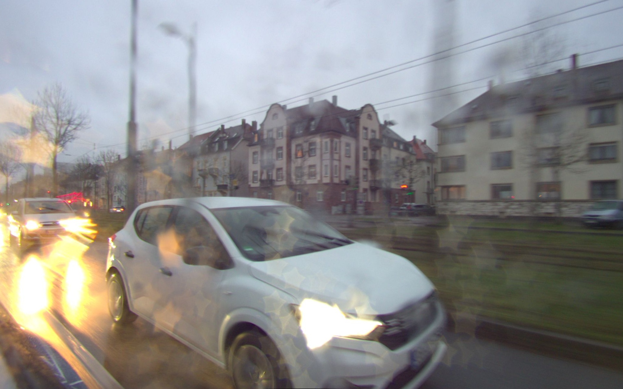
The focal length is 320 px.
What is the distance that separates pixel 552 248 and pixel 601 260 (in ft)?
6.55

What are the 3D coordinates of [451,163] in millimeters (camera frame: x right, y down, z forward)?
(17600, -3518, 39224)

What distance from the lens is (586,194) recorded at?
28.0 metres

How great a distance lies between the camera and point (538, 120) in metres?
13.3

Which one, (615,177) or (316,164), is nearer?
(615,177)

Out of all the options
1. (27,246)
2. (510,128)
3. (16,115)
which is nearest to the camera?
(27,246)

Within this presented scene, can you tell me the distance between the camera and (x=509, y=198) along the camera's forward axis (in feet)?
105

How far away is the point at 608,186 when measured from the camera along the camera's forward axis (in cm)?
2759

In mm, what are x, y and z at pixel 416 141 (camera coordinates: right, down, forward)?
(26973, -12415, 79283)

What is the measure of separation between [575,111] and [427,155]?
45341 millimetres

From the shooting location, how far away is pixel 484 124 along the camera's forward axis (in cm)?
3348

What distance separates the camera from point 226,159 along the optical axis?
2519 inches

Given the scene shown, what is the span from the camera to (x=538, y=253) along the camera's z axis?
27.3 ft

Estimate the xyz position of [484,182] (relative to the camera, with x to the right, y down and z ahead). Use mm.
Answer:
(18327, -1076, 33315)

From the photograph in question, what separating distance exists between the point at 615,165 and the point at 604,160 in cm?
84

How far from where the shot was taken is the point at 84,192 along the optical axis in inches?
2225

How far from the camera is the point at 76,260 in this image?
8079mm

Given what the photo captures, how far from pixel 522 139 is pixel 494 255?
28.9 m

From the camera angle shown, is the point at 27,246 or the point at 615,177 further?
the point at 615,177

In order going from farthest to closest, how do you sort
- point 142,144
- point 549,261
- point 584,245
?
point 142,144 → point 584,245 → point 549,261

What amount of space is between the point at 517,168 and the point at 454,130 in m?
7.37

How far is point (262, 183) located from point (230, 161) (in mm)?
11480
